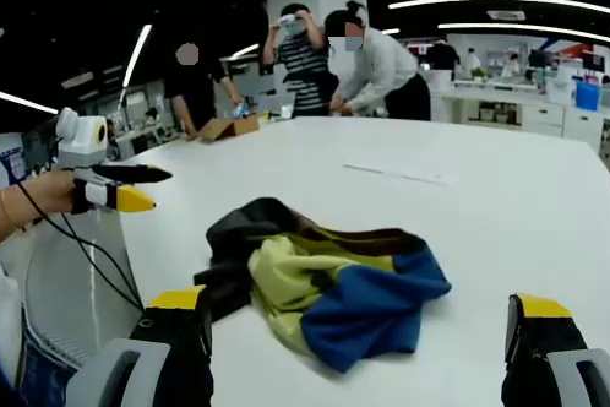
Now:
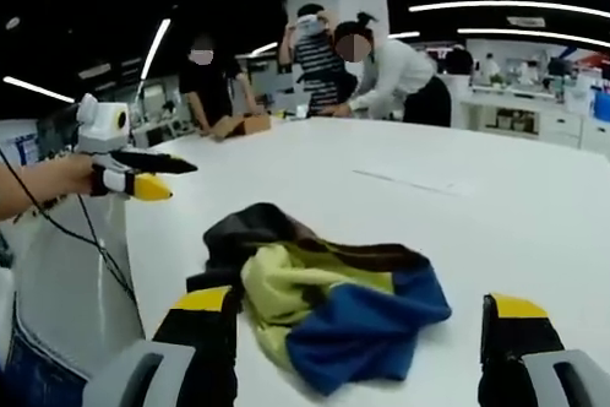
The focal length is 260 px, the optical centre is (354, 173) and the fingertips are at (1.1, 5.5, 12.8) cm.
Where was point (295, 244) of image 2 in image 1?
[299, 235]
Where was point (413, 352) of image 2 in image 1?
[419, 326]
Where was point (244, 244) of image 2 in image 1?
[248, 238]
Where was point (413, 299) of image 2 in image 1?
[415, 276]
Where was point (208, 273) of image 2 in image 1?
[213, 269]
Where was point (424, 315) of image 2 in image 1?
[426, 291]
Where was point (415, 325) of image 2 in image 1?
[419, 300]
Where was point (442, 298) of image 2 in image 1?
[440, 275]
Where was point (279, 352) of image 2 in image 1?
[294, 336]
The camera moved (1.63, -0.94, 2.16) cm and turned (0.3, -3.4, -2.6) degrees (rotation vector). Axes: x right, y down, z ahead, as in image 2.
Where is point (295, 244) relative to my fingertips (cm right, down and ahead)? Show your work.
Match in image 1: (299, 235)
Lens distortion: small
With the camera's turn undone = (299, 235) rotated by (-0.3, 3.4, 2.6) degrees = (312, 234)
Disparity in x = 312 - 295 = 17 px
Pixels from centre = 312 - 354 = -42 px
Depth = (focal length × move right - pixels from centre × move ahead) / disparity = (260 × 1.63 - (-42) × 2.16) / 17 = (423.8 - (-90.72)) / 17 = 514.52 / 17 = 30.3 cm
Right of the camera ≈ -7.2 cm
Down from the camera ≈ 8.6 cm
From the fingertips = (right, down, depth) - fingertips = (-7.2, 8.6, 30.3) - (1.1, 5.5, 12.8) = (-8.3, 3.1, 17.5) cm
Would closing now pinch that exact spot? no
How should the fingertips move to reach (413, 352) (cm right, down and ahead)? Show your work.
Match in image 1: (419, 326)
Lens distortion: too large to triangulate
Estimated depth ≈ 19.9 cm
Right of the camera ≈ 5.5 cm
Down from the camera ≈ 16.8 cm
From the fingertips = (right, down, depth) - fingertips = (5.5, 16.8, 19.9) - (1.1, 5.5, 12.8) = (4.4, 11.3, 7.1) cm
Would closing now pinch that exact spot? no
